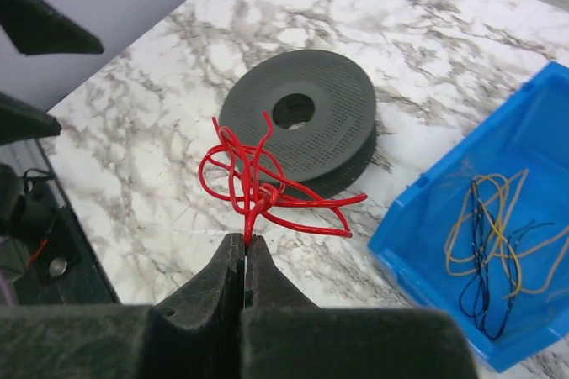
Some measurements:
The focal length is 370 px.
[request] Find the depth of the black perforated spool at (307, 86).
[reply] 46.4 cm
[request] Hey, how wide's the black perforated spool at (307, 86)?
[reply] 19.7 cm
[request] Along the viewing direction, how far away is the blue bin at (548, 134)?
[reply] 37.9 cm
